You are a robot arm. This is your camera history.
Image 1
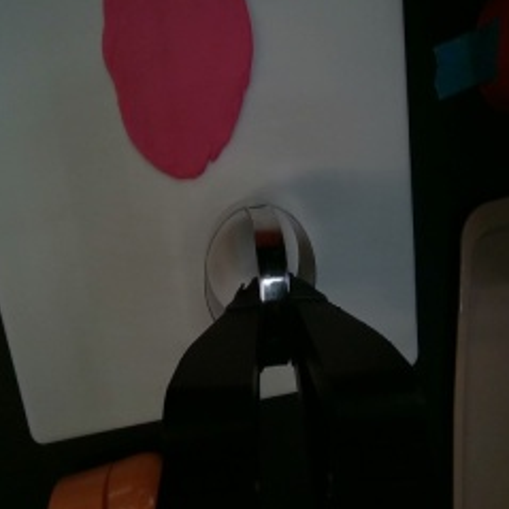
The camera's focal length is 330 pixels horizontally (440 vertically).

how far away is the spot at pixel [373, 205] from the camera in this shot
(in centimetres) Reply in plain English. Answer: I'd estimate 22.6 centimeters.
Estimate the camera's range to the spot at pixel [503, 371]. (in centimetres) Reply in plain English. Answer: It's 25.0 centimeters away.
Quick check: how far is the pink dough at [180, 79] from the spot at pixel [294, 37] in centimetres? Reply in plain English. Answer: Best guess: 7.4 centimeters.
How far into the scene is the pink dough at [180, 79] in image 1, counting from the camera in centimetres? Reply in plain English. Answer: Looks like 20.6 centimeters.
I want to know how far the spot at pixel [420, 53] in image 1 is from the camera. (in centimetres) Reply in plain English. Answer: Depth: 21.3 centimeters.
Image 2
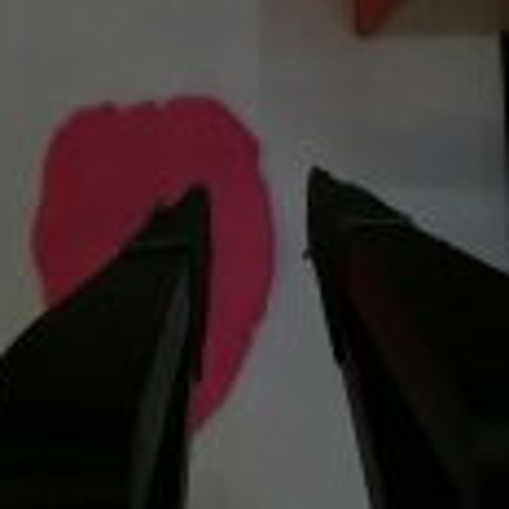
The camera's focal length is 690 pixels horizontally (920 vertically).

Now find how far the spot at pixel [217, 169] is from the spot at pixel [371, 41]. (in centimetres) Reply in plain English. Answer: Just about 7.7 centimeters.
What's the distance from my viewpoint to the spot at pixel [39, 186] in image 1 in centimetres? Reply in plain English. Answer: That's 21.3 centimeters.
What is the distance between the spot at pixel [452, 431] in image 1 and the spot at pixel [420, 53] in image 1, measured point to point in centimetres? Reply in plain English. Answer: Somewhere around 21.3 centimeters.
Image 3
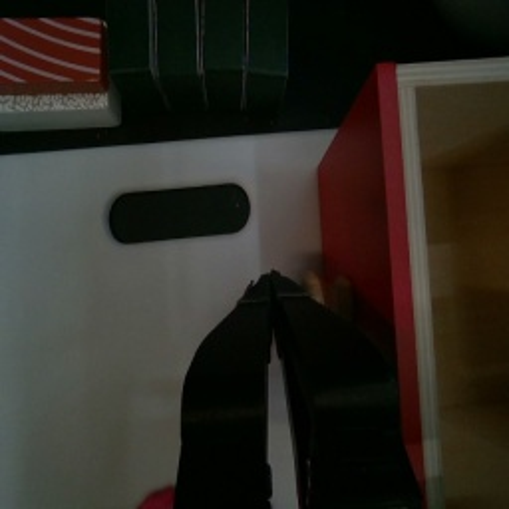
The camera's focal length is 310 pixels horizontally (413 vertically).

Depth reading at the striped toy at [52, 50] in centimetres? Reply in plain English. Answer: It's roughly 19.1 centimeters from the lens.
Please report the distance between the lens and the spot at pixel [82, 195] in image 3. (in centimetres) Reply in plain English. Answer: I'd estimate 22.0 centimeters.
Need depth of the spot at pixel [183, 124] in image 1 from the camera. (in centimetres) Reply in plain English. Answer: Somewhere near 21.0 centimeters.
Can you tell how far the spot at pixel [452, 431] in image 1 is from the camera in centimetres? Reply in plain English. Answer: It's about 26.1 centimeters away.
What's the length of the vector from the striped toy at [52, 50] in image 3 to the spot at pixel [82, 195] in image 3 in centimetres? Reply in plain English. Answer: I get 7.0 centimeters.
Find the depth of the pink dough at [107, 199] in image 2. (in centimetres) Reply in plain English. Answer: It's roughly 28.1 centimeters from the lens.
